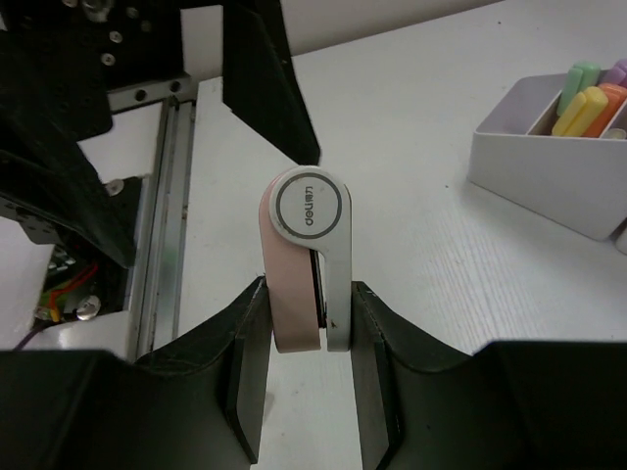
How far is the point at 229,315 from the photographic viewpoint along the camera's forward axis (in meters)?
0.104

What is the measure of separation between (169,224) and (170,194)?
0.052 m

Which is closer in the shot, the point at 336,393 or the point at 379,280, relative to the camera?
the point at 336,393

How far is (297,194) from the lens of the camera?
0.123 metres

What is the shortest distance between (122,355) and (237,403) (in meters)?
0.372

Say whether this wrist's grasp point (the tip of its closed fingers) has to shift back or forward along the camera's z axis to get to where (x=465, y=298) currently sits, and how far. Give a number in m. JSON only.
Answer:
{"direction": "forward", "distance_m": 0.205}

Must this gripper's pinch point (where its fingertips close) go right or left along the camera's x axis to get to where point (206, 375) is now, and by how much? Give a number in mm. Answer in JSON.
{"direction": "left", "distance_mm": 17}

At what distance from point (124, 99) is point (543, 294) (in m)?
0.356

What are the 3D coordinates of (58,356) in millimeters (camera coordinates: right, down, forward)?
(-22, 11, 34)

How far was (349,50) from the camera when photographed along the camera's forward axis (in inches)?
23.19

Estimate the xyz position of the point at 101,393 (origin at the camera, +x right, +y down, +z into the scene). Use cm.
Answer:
(-2.1, 1.6, 3.8)

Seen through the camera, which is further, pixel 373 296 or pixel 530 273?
pixel 530 273

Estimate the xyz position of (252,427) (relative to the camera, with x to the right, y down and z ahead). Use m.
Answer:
(-0.015, 0.052, 0.103)

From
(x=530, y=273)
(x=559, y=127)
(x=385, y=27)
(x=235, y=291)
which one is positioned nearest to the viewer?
(x=559, y=127)

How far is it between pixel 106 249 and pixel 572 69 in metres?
0.389

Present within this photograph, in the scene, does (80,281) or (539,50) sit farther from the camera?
(539,50)

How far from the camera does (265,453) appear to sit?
0.320 meters

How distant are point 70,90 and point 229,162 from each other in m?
0.358

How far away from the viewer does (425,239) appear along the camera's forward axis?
1.290ft

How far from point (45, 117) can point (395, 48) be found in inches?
21.56

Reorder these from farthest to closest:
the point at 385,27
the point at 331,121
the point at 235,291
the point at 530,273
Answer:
the point at 385,27 → the point at 331,121 → the point at 235,291 → the point at 530,273

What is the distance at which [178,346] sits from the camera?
83 millimetres

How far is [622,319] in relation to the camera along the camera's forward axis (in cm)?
31.6

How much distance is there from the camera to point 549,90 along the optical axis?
0.372m

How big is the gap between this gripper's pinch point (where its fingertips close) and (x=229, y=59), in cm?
12.6

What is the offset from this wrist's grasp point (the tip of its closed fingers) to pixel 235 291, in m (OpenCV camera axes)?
(-0.079, 0.041, 0.261)

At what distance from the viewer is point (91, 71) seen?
162mm
